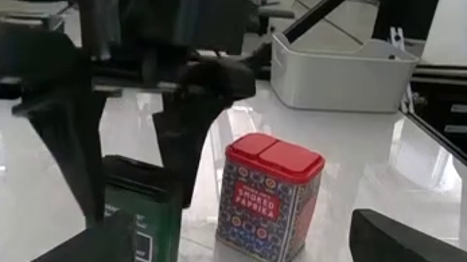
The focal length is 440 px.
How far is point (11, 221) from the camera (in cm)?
35.5
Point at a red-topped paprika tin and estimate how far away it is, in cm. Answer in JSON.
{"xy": [269, 200], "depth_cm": 31.2}
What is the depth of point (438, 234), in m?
0.39
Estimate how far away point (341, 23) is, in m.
0.75
